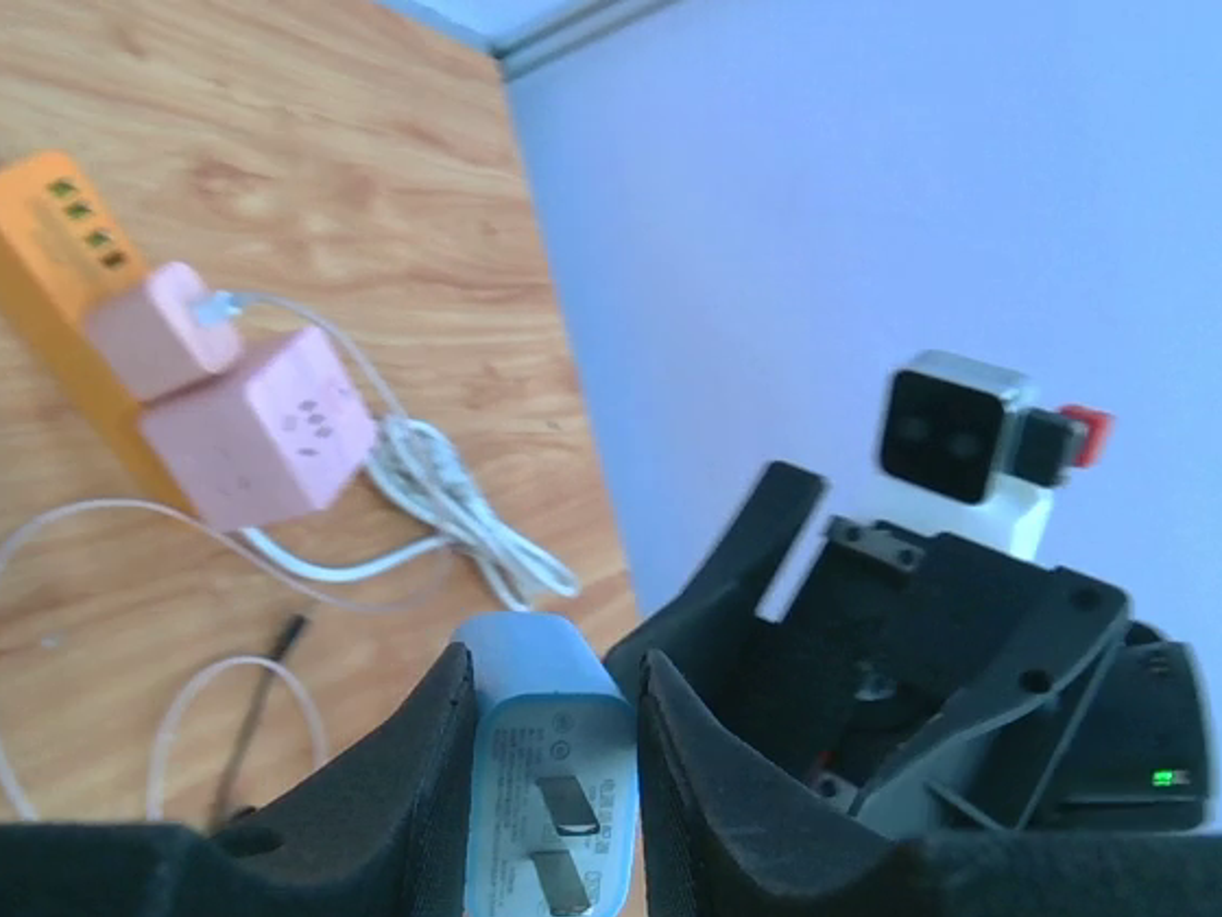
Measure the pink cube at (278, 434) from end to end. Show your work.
Real size ≈ 8.1 cm
Endpoints: (183, 488), (355, 391)
Size in pixels = √((355 − 183)² + (488 − 391)²) = 197 px
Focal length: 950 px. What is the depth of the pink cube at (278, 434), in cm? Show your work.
Depth = focal length × real size / size in pixels = 950 × 8.1 / 197 = 39.1 cm
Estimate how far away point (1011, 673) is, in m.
0.25
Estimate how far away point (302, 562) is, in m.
0.47
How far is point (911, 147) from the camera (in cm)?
71.3
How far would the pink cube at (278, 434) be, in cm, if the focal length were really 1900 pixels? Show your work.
Depth = focal length × real size / size in pixels = 1900 × 8.1 / 197 = 78.1 cm
